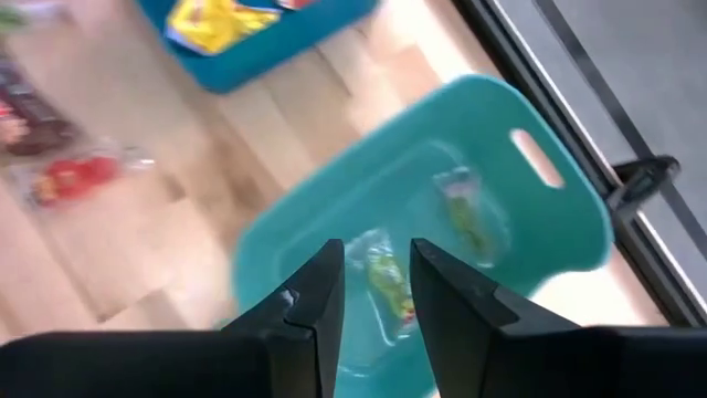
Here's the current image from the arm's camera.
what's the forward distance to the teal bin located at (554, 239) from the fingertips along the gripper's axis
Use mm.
125 mm

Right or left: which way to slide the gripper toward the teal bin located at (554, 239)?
right

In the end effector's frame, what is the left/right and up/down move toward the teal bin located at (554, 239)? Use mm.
129 mm to the right / 58 mm down

